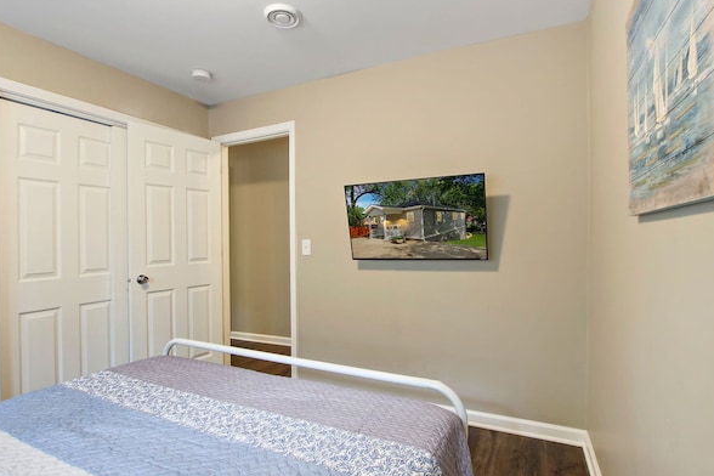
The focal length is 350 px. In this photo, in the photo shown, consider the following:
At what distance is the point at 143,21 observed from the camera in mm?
1918

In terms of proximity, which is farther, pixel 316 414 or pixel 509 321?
pixel 509 321

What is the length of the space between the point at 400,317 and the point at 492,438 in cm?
87

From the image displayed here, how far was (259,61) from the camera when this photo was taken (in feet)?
7.71

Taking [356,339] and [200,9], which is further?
[356,339]

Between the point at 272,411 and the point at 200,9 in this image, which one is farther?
the point at 200,9

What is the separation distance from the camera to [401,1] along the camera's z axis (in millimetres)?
1750

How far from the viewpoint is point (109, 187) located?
2.42 metres

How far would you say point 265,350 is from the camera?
12.6 feet

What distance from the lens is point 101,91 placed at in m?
2.37

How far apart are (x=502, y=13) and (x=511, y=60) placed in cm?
28

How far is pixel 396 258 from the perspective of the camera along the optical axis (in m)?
2.30

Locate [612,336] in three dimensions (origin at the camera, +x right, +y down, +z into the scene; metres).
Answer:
(1.01, 0.39, 1.36)

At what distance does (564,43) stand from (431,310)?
1.74 m

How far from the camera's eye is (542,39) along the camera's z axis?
196 centimetres

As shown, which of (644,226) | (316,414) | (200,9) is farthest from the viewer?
(200,9)

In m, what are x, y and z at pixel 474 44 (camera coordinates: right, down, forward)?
(0.73, -1.20, 2.12)

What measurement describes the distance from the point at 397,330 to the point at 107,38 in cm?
255

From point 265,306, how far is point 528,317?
2998 millimetres

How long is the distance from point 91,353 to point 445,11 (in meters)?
3.00

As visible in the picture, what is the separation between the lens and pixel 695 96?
616 mm

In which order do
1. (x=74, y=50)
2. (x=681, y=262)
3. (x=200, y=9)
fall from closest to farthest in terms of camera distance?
(x=681, y=262)
(x=200, y=9)
(x=74, y=50)

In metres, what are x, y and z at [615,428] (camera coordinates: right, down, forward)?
(0.99, 0.73, 1.33)
